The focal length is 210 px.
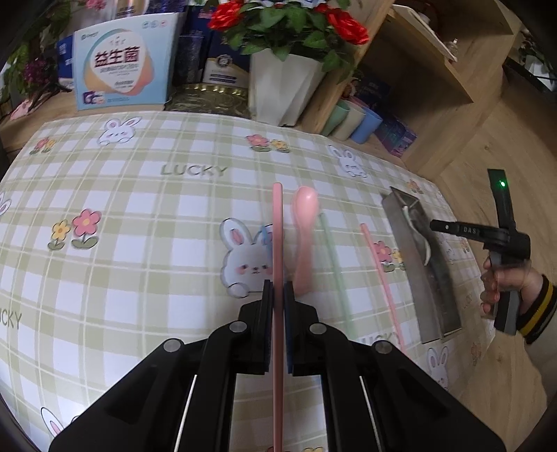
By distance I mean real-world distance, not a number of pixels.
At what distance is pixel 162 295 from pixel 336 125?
0.524 m

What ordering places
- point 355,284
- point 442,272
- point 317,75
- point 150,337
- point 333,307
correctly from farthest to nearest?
1. point 317,75
2. point 442,272
3. point 355,284
4. point 333,307
5. point 150,337

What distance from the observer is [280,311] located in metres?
0.117

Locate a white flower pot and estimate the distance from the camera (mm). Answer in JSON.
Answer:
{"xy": [282, 86], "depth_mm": 358}

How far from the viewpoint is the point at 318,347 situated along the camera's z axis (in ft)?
0.243

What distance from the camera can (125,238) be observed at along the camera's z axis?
188mm

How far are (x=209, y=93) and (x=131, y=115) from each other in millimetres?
256

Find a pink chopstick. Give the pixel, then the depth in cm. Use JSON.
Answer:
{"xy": [277, 236], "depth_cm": 14.6}

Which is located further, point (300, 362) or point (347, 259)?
point (347, 259)

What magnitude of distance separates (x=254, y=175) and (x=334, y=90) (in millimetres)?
262

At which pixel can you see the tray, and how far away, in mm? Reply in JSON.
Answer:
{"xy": [417, 302], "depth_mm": 263}

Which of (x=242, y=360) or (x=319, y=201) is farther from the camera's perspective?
(x=319, y=201)

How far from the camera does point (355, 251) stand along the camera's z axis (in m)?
0.287

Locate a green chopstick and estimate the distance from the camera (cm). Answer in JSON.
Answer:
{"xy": [335, 267], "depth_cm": 26.0}

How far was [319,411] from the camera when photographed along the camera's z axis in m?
0.154

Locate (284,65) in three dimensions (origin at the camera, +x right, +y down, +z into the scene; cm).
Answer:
(1.4, -30.7, 30.9)

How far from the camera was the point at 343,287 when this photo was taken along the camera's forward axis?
0.810 feet

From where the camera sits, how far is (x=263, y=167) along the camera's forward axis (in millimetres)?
320

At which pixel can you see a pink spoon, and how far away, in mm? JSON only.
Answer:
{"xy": [303, 222], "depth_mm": 268}

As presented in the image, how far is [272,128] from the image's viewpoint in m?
0.403

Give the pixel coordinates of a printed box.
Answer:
(121, 69)

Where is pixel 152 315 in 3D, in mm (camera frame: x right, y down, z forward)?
(-114, 76, 160)

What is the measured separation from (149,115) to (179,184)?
21.3 cm
